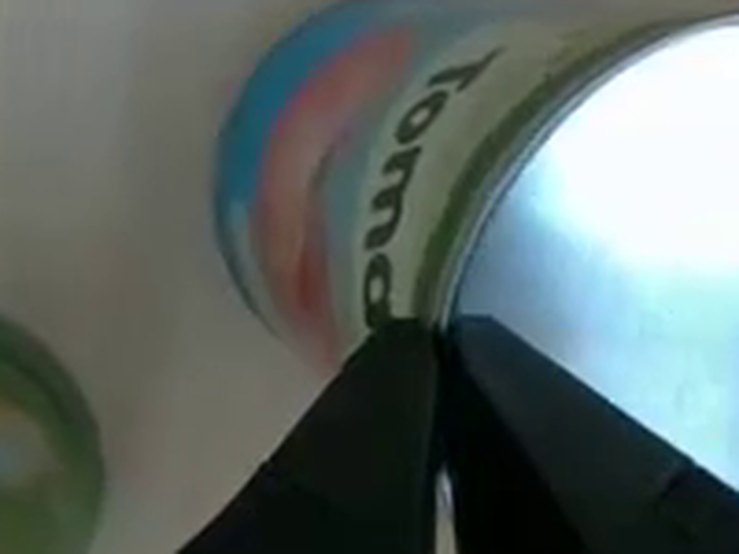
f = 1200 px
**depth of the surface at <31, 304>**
Estimated at 0.267 meters.

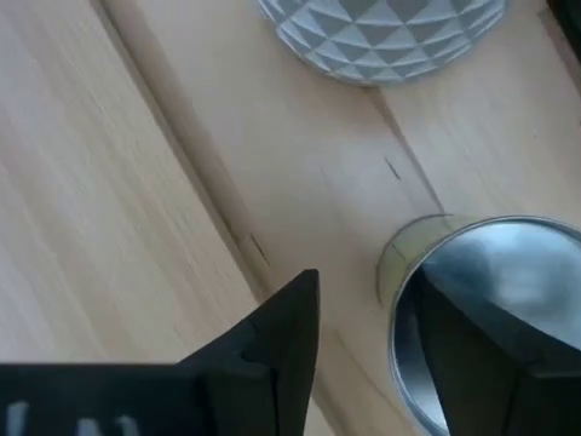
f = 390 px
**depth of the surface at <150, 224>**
Estimated at 0.168 meters.

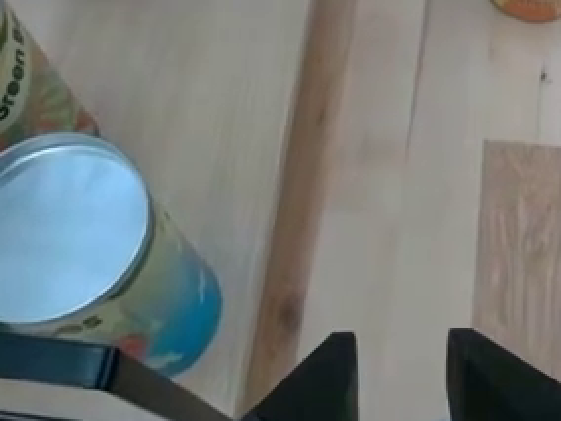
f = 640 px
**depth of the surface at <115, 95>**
Estimated at 0.366 meters.

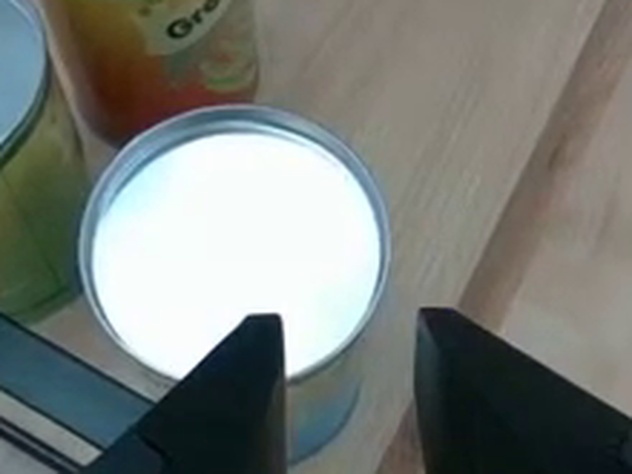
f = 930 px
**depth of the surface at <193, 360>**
Estimated at 0.198 meters.

